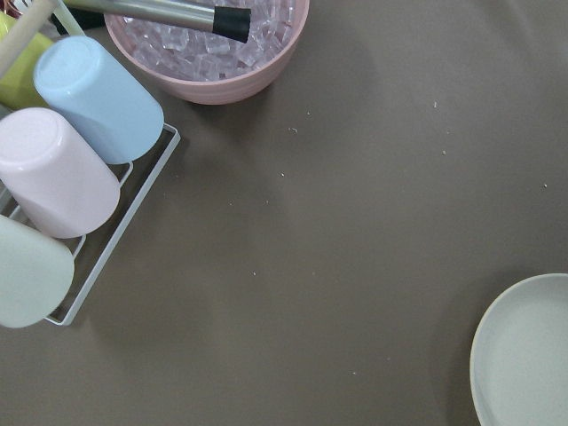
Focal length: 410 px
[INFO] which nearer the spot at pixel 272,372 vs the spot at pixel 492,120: the spot at pixel 272,372
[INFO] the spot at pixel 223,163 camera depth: 0.452m
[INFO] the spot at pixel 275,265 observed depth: 0.421m
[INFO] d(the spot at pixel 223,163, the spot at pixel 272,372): 0.222m
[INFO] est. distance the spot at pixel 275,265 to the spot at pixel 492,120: 0.298m
